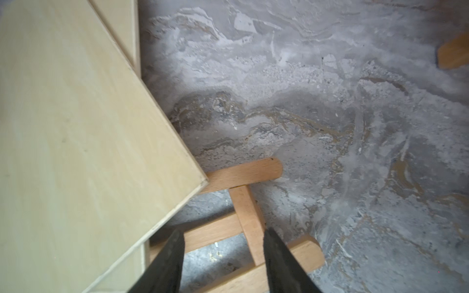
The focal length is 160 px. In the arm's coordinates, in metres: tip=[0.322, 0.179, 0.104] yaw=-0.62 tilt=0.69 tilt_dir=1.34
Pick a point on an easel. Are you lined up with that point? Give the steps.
Easel: pixel (249, 215)
Going straight down, the gripper lands at: (245, 215)
Offset right in the picture ≈ 0.004 m
Offset up in the picture ≈ 0.001 m
Picture right, in the arm's axes = (cos(yaw), sin(yaw)) = (cos(-0.62), sin(-0.62)) = (0.814, -0.581)
Picture up, in the arm's axes = (-sin(yaw), cos(yaw)) = (0.581, 0.814)
Move = offset right · picture right + offset up · picture up = 0.004 · (0.814, -0.581) + 0.001 · (0.581, 0.814) = (0.004, -0.002) m
Goal = tip + move = (0.322, 0.179) + (0.004, -0.002) = (0.326, 0.177) m
Distance to move = √(0.004² + (-0.002)²) = 0.004 m
Lined up (within 0.02 m)? 0.004 < 0.02, so yes
